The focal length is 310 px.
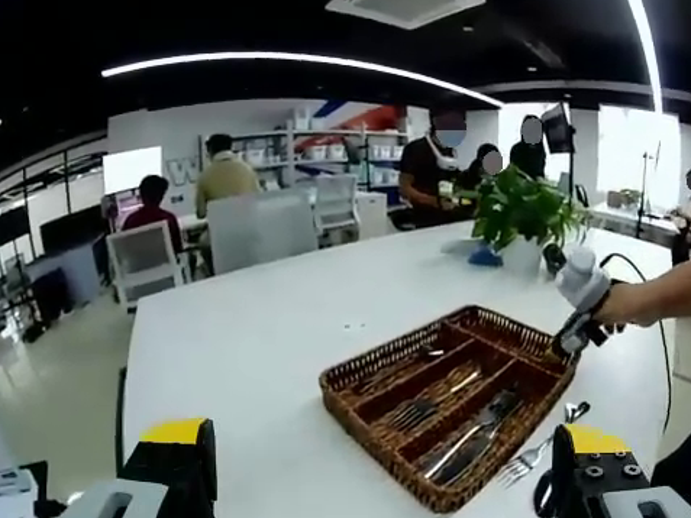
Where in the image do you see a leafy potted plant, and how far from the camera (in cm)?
(525, 207), 72.7 cm

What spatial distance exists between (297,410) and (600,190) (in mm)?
5608

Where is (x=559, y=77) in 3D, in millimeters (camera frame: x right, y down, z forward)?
(3081, -2863, 3157)

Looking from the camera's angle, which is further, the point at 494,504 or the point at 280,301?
the point at 280,301

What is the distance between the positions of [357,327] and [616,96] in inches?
218.31

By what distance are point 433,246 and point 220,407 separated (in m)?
0.965

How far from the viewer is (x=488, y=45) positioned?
2.840m

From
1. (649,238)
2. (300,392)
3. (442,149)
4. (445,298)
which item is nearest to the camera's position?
(300,392)

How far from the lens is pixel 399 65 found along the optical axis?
3.807 meters

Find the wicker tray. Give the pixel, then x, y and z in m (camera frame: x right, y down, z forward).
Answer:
(386,372), at (0.062, 0.182, 0.462)

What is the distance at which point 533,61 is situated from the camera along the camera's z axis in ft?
9.877

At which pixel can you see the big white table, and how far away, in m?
(271, 323), 0.663 m

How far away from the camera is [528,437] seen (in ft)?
0.944

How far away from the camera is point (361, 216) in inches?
120.58

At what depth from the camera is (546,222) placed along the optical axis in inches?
27.23

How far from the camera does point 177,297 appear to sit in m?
0.849

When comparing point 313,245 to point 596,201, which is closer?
point 313,245

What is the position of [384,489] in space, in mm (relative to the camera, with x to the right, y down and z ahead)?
(34, 254, 266)

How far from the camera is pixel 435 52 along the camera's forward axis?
10.897 ft

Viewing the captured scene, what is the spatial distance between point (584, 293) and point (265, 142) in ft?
15.545
